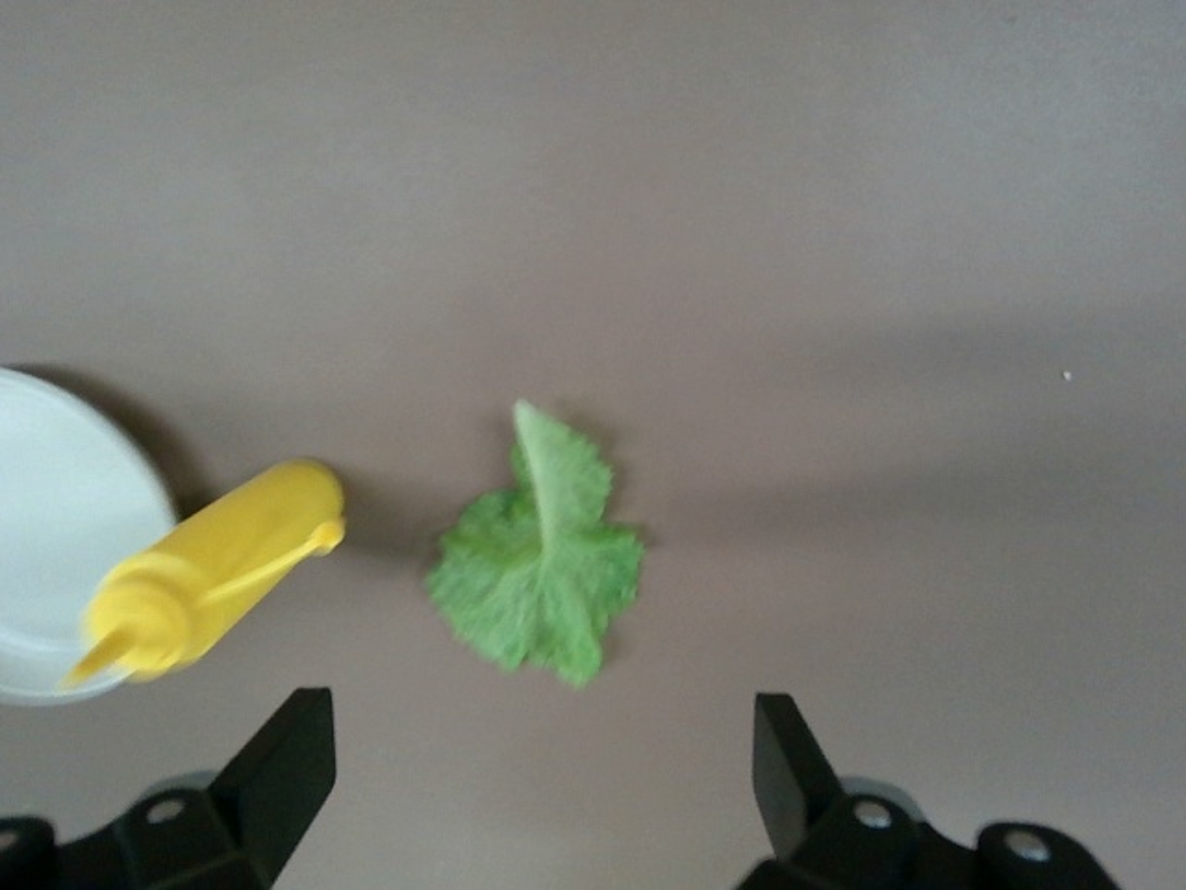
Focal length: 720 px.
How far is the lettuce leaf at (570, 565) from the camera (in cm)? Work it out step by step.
True span ≈ 10.8 cm
Opposite edges: (465, 507), (632, 600)
Span in the image = √((632 − 465)² + (600 − 507)²) = 191 px
Depth = focal length × true span / span in the image = 720 × 10.8 / 191 = 40.7 cm
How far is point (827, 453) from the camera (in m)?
0.393
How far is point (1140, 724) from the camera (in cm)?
43.2
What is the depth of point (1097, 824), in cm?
45.4
